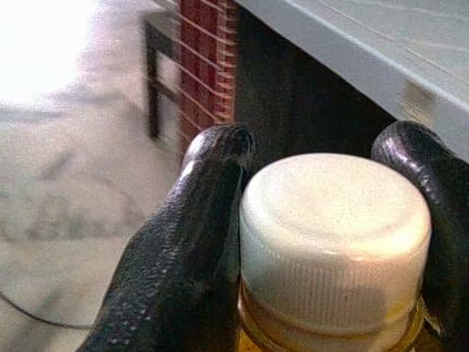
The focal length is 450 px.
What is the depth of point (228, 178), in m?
0.07
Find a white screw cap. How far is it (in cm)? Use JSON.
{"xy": [333, 245], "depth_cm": 6.0}
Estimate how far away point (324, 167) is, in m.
0.08
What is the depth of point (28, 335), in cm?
85.3
